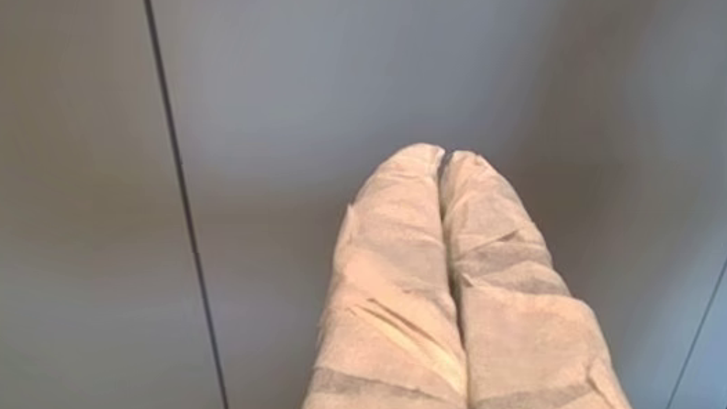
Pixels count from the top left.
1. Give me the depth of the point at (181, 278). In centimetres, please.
about 74.2 centimetres
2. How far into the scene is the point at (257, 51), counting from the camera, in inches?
about 23.6 inches
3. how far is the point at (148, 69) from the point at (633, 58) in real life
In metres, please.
about 0.330 metres
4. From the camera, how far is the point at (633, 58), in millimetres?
about 630 millimetres
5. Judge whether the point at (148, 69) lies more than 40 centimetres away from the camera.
yep
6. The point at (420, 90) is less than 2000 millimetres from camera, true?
yep
